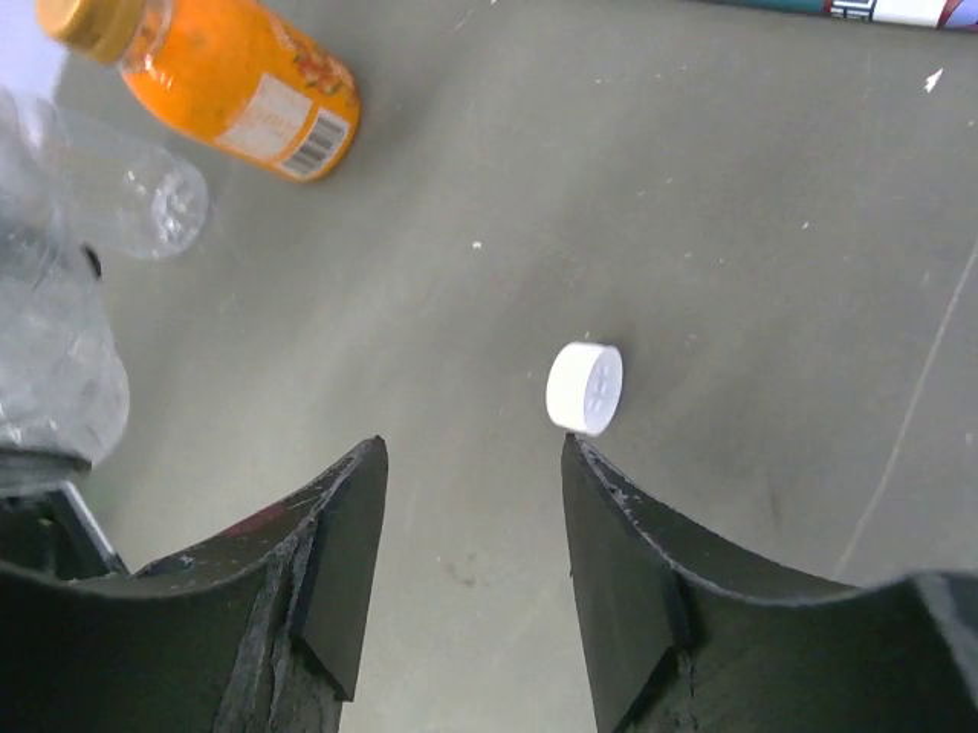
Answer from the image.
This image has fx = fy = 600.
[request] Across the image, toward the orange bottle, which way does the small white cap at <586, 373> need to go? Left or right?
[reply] Left
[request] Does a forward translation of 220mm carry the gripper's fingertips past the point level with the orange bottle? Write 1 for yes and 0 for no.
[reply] 1
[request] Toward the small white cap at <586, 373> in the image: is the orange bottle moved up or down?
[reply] Down
